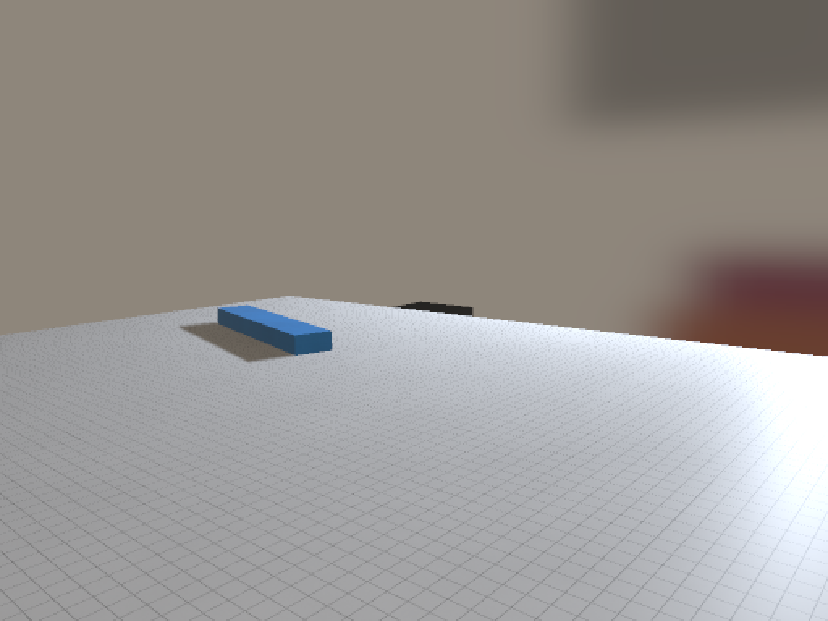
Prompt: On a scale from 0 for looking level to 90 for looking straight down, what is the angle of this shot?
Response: Around 9 degrees.

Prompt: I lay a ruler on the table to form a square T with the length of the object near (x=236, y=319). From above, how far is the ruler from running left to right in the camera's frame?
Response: Around 34 degrees.

